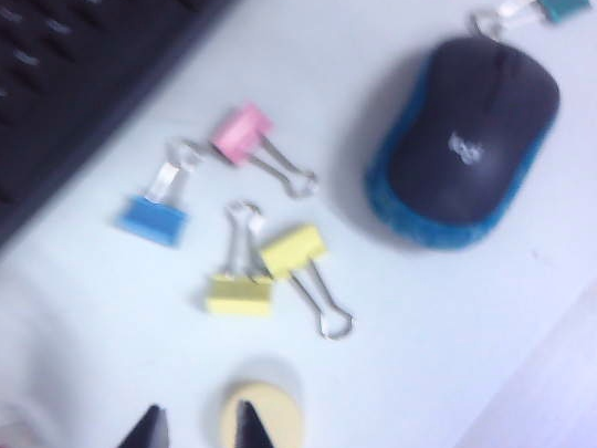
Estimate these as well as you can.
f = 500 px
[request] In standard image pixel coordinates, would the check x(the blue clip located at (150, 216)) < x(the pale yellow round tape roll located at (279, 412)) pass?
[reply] Yes
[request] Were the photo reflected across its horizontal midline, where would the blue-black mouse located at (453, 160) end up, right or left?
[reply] Right
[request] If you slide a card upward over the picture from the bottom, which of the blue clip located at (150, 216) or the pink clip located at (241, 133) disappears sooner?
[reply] The blue clip
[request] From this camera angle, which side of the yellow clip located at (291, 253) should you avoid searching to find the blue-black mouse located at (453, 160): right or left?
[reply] Left
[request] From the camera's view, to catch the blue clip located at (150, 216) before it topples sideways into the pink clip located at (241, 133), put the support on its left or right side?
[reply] Right
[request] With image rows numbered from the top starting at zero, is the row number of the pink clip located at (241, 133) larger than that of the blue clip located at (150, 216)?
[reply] No
